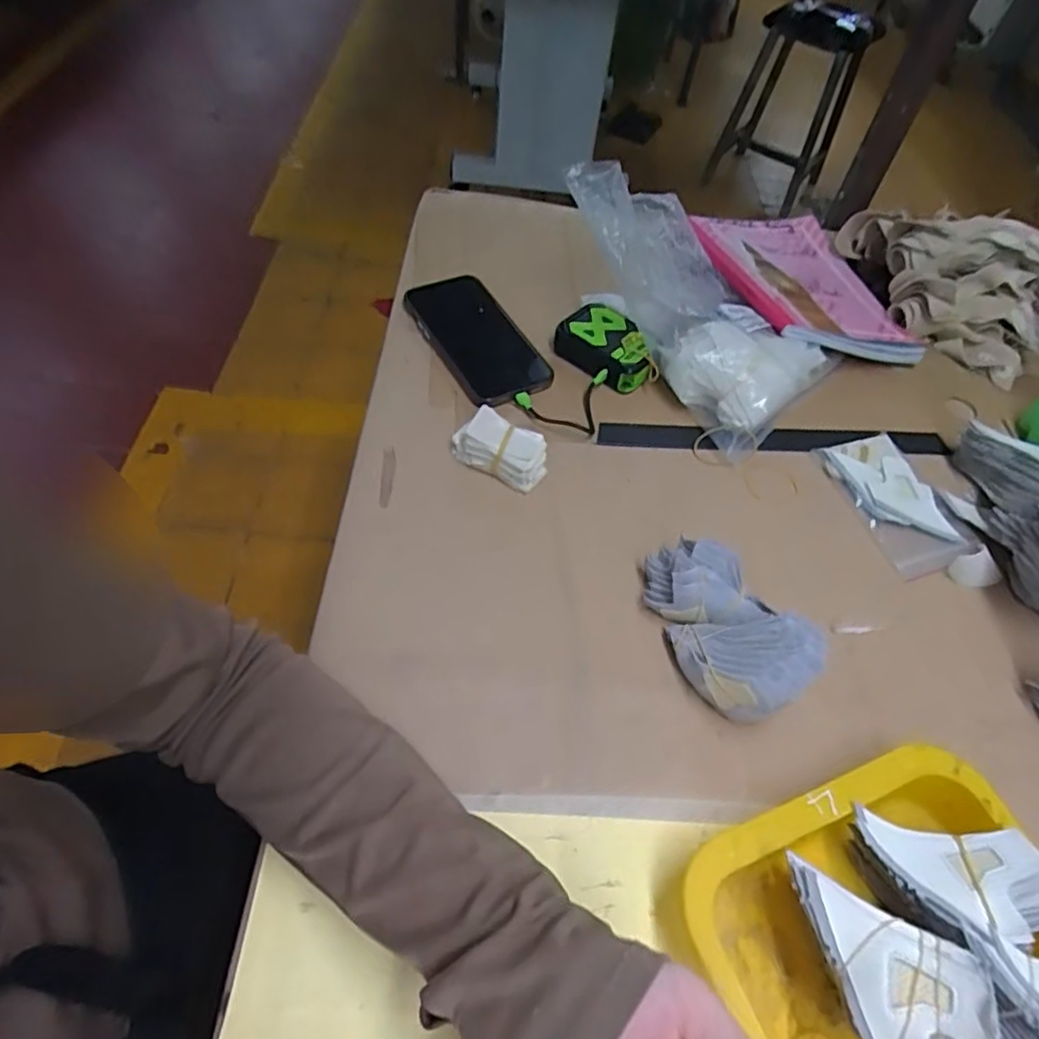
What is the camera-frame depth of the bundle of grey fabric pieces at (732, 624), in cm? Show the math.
Edges: (643, 560), (798, 696)
True size parallel to the image plane ≈ 13.8 cm
Size in the image = √((798 − 643)² + (696 − 560)²) = 206 px
Focal length ≈ 650 px
Distance from the camera = focal length × true size ÷ size in the image = 650 × 13.8 ÷ 206 = 43.5 cm
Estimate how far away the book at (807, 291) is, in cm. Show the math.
Edges: (690, 216), (921, 359)
True size parallel to the image plane ≈ 28.8 cm
Size in the image = √((921 − 690)² + (359 − 216)²) = 272 px
Distance from the camera = focal length × true size ÷ size in the image = 650 × 28.8 ÷ 272 = 68.8 cm
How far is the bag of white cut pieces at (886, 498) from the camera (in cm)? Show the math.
Edges: (854, 441), (945, 568)
True size parallel to the image plane ≈ 13.0 cm
Size in the image = √((945 − 854)² + (568 − 441)²) = 156 px
Distance from the camera = focal length × true size ÷ size in the image = 650 × 13.0 ÷ 156 = 54.2 cm
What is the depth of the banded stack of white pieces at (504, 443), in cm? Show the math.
Edges: (456, 431), (543, 477)
True size parallel to the image plane ≈ 8.0 cm
Size in the image = √((543 − 456)² + (477 − 431)²) = 98 px
Distance from the camera = focal length × true size ÷ size in the image = 650 × 8.0 ÷ 98 = 53.1 cm
